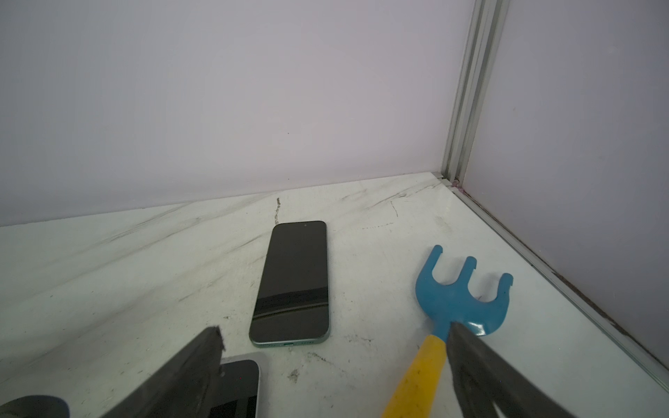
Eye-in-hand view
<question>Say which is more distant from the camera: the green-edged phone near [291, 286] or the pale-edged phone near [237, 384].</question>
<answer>The green-edged phone</answer>
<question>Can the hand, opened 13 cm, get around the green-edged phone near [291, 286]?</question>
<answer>Yes</answer>
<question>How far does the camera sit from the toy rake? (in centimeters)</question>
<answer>Approximately 20.0 cm</answer>
